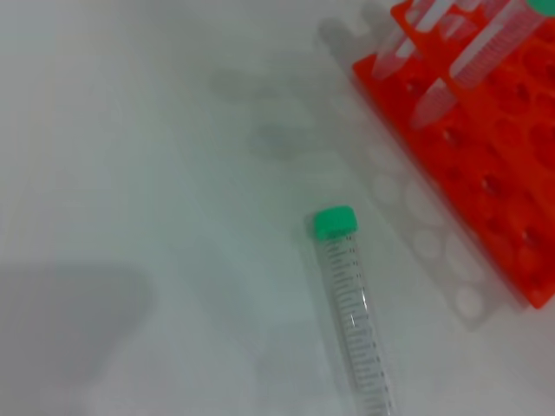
(1) From this vantage point, how far off is the spot at [452, 365]? Round it. Tell me briefly.
Solution: 25 cm or so.
(2) From this vantage point, how far off is the spot at [420, 267]? Round it. Tell me briefly.
Solution: 27 cm or so.
(3) From this vantage point, how far off is the spot at [96, 207]? Round it. Tell me briefly.
Solution: 23 cm or so.
(4) From this vantage point, how far off is the spot at [418, 381]? Round it. Tell me briefly.
Solution: 25 cm or so.
(5) From this vantage point, how far off is the spot at [87, 190]? Round it. Tell me briefly.
Solution: 23 cm or so.
(6) From this vantage point, how far off is the spot at [281, 146]? Round it. Tell me briefly.
Solution: 27 cm or so.
